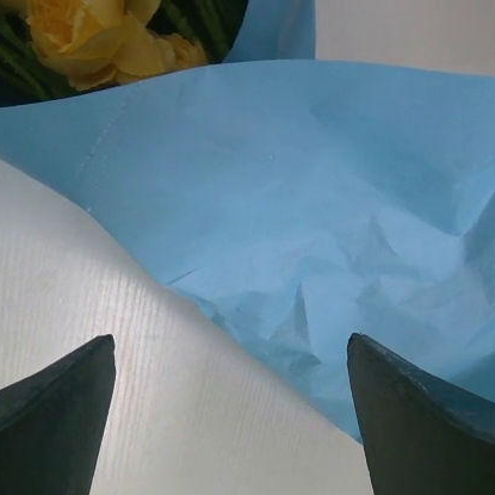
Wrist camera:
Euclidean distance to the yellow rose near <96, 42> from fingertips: 13.0 centimetres
